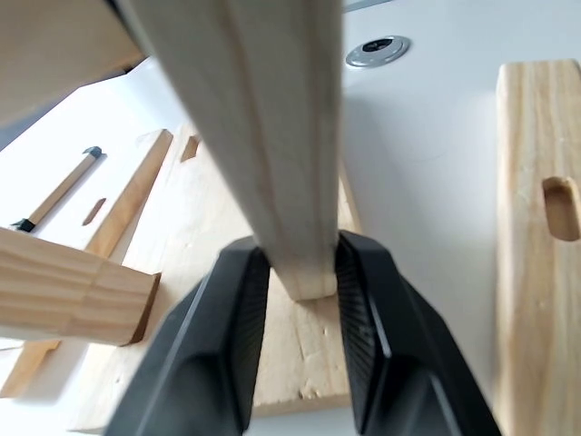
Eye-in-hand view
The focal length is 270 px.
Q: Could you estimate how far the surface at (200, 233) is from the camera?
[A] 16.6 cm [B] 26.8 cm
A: A
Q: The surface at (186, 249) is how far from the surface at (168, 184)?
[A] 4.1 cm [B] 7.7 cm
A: B
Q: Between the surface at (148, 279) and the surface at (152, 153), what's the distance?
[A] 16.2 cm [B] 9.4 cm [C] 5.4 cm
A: A
